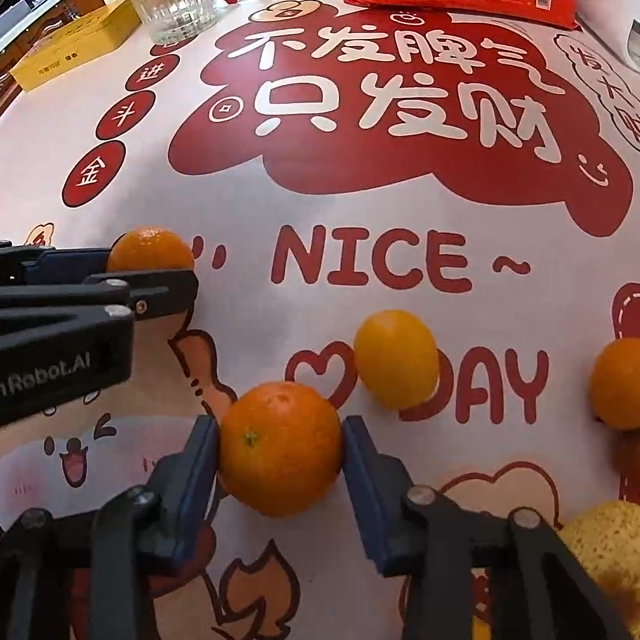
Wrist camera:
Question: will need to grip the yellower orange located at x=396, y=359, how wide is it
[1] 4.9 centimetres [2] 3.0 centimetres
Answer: 2

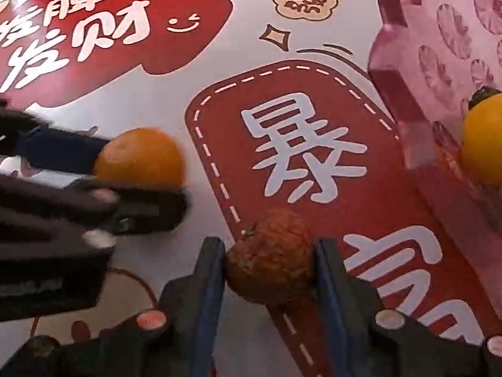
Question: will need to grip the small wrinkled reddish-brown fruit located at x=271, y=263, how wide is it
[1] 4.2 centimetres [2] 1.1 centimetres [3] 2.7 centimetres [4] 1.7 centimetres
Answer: 3

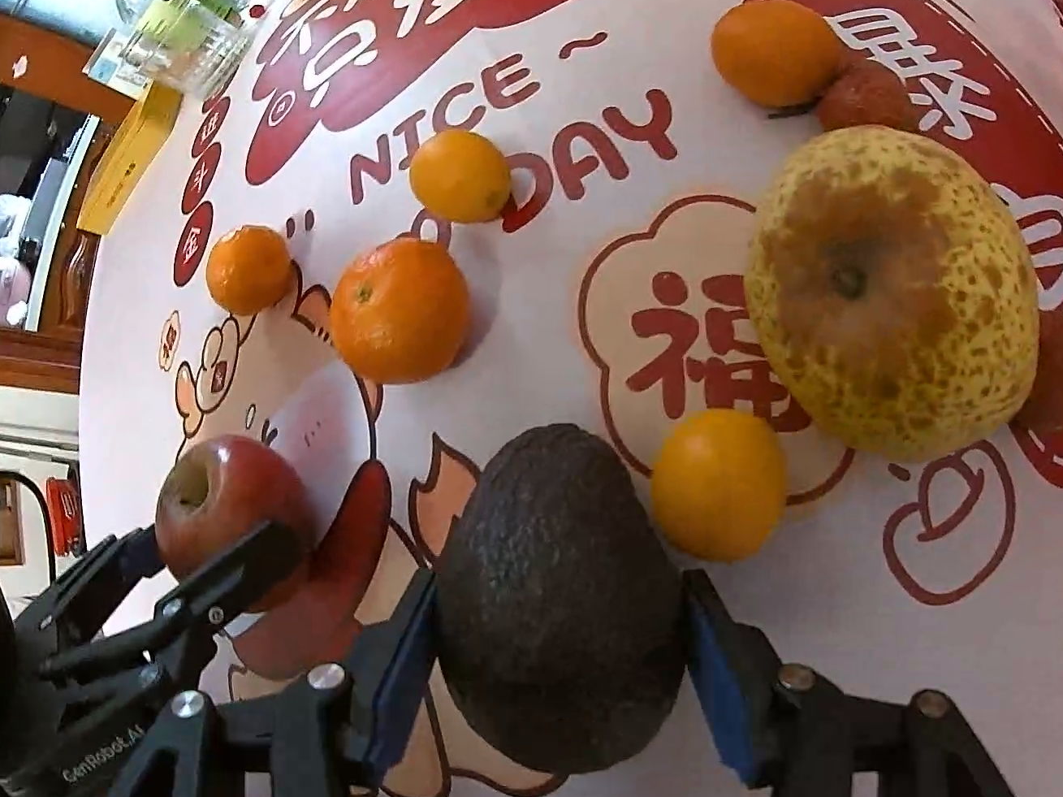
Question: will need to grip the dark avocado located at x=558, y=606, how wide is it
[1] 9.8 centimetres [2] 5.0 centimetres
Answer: 2

